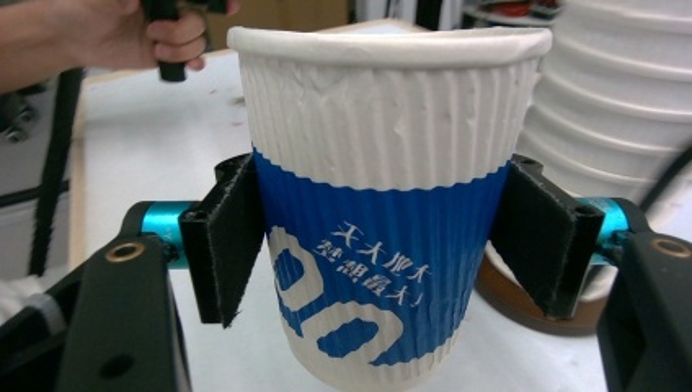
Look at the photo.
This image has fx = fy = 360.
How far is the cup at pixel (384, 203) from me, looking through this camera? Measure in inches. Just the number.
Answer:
2.8
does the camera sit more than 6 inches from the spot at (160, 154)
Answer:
yep
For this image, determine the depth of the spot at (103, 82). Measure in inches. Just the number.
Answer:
18.9
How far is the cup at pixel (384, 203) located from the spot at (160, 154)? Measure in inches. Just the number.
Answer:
13.0
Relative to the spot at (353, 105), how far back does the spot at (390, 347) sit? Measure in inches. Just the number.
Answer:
1.1
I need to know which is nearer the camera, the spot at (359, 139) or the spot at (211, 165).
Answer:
spot at (359, 139)
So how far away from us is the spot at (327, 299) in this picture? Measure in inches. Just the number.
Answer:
3.4
